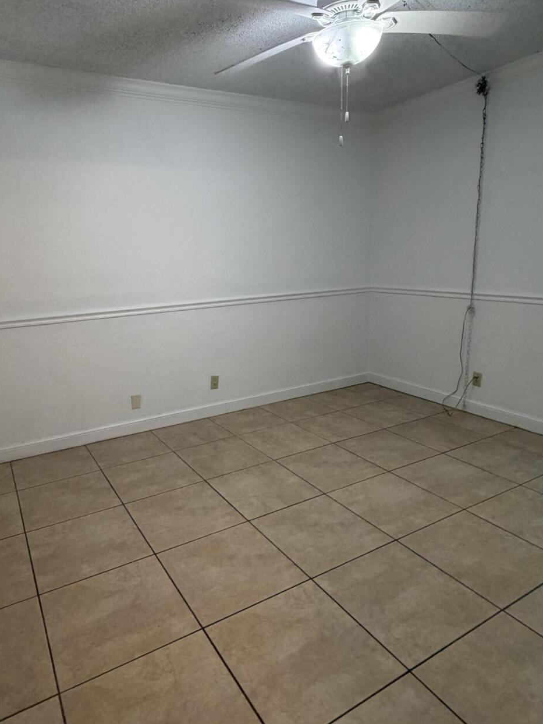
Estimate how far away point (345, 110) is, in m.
1.988
